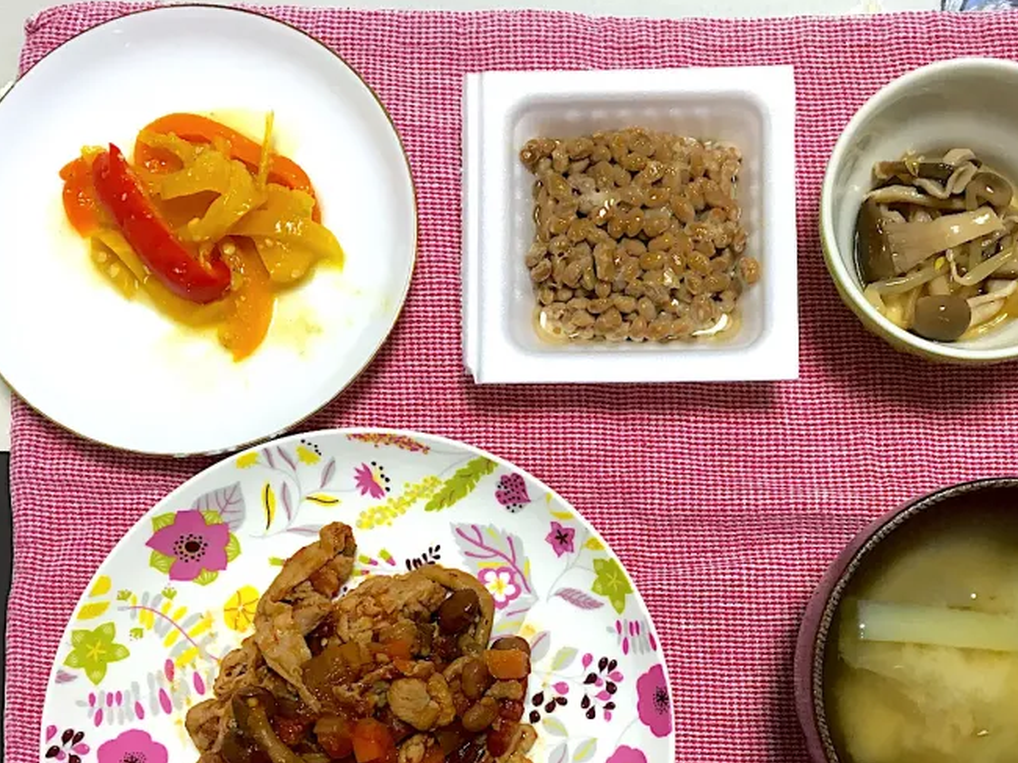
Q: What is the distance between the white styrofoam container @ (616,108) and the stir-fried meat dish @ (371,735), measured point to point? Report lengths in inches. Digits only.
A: 8.1
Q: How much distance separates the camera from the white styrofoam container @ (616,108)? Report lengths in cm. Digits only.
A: 43.3
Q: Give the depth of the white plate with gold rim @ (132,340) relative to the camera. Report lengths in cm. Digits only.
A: 44.9
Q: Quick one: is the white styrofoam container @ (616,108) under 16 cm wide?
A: Yes.
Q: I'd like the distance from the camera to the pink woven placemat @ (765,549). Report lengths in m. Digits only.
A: 0.447
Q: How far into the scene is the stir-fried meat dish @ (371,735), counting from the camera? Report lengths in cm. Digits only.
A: 42.2
